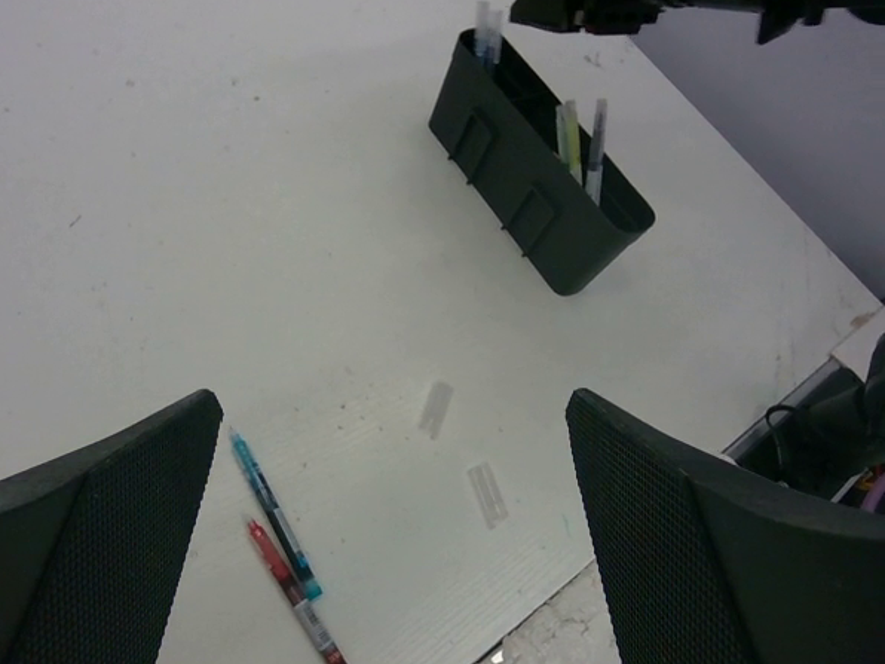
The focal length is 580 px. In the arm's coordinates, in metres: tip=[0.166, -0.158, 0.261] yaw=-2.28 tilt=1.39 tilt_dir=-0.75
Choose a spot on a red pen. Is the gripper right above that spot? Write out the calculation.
Red pen: at (276, 565)
Where the gripper would land: (299, 574)
Offset right in the image ≈ -0.015 m
Offset up in the image ≈ 0.005 m
Image right, in the arm's axes = (cos(yaw), sin(yaw)) = (cos(-2.28), sin(-2.28)) = (-0.651, -0.759)
Image up, in the arm's axes = (-sin(yaw), cos(yaw)) = (0.759, -0.651)
Move = offset right × image right + offset up × image up = -0.015 × (-0.651, -0.759) + 0.005 × (0.759, -0.651) = (0.014, 0.008) m
New position = tip + move = (0.166, -0.158) + (0.014, 0.008) = (0.180, -0.150) m
Distance to move = √(0.014² + 0.008²) = 0.016 m
Lined up (within 0.02 m)? 0.016 < 0.02, so yes
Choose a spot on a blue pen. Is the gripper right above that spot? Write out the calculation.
Blue pen: at (253, 473)
Where the gripper would land: (299, 574)
Offset right in the image ≈ -0.037 m
Offset up in the image ≈ 0.060 m
Image right, in the arm's axes = (cos(yaw), sin(yaw)) = (cos(-2.28), sin(-2.28)) = (-0.651, -0.759)
Image up, in the arm's axes = (-sin(yaw), cos(yaw)) = (0.759, -0.651)
Move = offset right × image right + offset up × image up = -0.037 × (-0.651, -0.759) + 0.060 × (0.759, -0.651) = (0.070, -0.011) m
New position = tip + move = (0.166, -0.158) + (0.070, -0.011) = (0.236, -0.169) m
Distance to move = √(0.070² + (-0.011)²) = 0.071 m
Lined up (within 0.02 m)? 0.071 ≥ 0.02, so no
